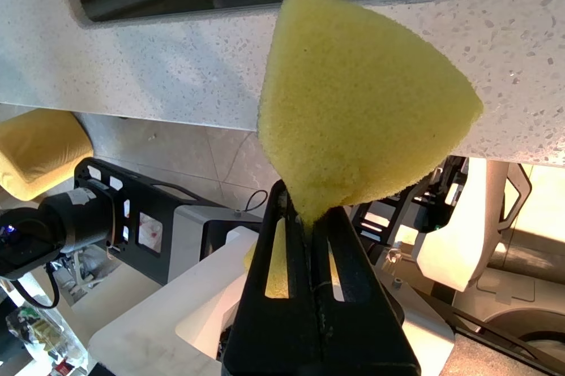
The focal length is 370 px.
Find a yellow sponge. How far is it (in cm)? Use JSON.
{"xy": [33, 147], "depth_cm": 188.1}
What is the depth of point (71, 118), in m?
2.062
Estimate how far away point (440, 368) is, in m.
0.367
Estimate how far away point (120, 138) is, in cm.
197.9
